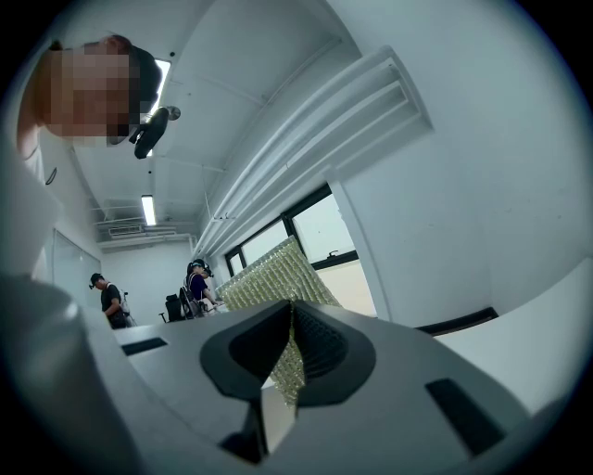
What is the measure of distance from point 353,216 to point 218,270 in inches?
143.12

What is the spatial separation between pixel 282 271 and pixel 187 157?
295.5 cm

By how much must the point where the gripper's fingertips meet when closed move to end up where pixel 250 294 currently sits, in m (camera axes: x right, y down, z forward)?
(-0.036, 0.006, 0.020)

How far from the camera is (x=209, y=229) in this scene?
2196mm

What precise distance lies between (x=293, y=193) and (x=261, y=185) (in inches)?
14.95

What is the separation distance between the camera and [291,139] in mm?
1097

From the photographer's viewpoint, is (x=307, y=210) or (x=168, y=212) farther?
(x=168, y=212)

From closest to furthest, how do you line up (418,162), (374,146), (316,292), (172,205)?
(316,292) → (418,162) → (374,146) → (172,205)

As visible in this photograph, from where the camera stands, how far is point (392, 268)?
3.324ft

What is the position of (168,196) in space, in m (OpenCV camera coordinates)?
(-2.940, -0.868, 2.539)

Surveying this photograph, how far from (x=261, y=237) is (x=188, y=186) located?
2099 mm

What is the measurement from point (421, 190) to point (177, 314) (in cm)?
494.9

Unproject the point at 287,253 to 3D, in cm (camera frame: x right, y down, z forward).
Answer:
(-0.7, 2.0, 13.6)

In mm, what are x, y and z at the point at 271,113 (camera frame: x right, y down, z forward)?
(-321, -1618, 1538)

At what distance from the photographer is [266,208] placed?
77.30 inches

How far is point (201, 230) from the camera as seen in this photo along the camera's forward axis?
380.5 centimetres

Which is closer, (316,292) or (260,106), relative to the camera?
(316,292)

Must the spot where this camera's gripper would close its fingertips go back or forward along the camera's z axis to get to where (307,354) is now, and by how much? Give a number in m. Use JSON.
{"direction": "back", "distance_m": 0.029}

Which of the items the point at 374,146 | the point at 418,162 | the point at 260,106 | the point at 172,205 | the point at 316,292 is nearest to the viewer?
the point at 316,292

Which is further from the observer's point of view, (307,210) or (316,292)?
(307,210)

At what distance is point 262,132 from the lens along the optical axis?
1.667 meters

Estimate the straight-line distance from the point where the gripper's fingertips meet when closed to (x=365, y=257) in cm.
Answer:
121.6

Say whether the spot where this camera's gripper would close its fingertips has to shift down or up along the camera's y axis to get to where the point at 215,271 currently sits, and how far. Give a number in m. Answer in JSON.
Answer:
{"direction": "down", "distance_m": 1.019}

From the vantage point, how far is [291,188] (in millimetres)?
1625

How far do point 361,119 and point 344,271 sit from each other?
158.9cm

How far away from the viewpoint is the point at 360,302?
146.7 centimetres

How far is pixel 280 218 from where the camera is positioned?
2.147 meters
